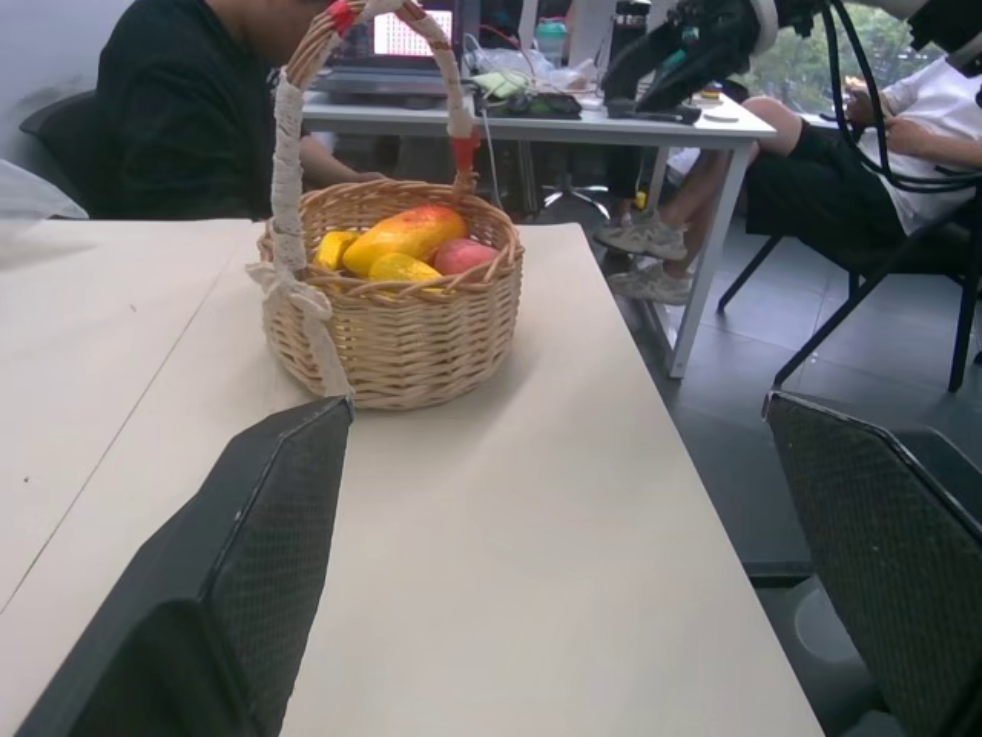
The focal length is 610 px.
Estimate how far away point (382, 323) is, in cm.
36.5
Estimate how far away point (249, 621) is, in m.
0.063
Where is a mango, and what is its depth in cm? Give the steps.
Pixel: (418, 231)
Opposite edges: (345, 265), (462, 218)
Span in the image = √((462 − 345)² + (265 − 218)²) = 126 px
True span ≈ 10.4 cm
Distance from the camera = focal length × true span / span in the image = 610 × 10.4 / 126 = 50.3 cm
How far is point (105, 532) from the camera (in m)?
0.326
